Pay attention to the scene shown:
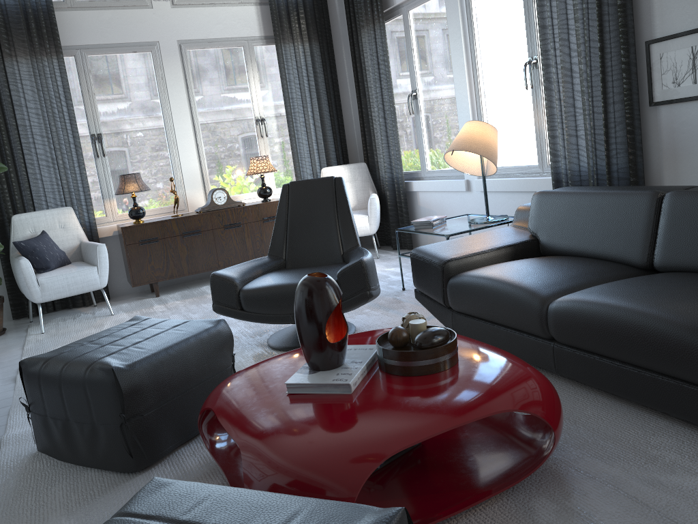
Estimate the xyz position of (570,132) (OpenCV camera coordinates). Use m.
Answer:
(1.26, -0.60, 3.45)

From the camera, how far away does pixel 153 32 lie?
514 centimetres

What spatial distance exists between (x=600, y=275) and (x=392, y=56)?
3.51 metres

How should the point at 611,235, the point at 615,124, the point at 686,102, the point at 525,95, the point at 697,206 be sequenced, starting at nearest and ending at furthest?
the point at 697,206 → the point at 611,235 → the point at 686,102 → the point at 615,124 → the point at 525,95

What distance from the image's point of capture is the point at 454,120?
4.71 m

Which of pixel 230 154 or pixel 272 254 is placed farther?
pixel 230 154

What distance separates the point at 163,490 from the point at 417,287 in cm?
196

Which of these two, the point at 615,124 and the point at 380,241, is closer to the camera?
the point at 615,124

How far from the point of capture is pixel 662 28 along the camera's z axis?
9.73ft

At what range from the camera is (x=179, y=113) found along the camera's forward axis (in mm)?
5280

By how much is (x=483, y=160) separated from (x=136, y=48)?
3.19 m

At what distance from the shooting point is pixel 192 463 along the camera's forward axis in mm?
2022

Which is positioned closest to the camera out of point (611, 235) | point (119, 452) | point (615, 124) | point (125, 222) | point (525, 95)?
point (119, 452)

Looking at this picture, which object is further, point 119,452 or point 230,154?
point 230,154

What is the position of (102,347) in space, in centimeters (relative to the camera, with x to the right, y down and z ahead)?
(-89, 40, 219)

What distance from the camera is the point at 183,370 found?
2.15m

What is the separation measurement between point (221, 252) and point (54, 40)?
209 cm

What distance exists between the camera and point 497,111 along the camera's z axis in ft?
13.9

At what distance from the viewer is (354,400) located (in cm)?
160

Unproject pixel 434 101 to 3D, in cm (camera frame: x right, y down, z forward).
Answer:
(69, -111, 491)

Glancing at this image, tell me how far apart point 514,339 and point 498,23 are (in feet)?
8.28

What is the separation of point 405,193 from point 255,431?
12.9 ft

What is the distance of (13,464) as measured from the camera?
215 centimetres
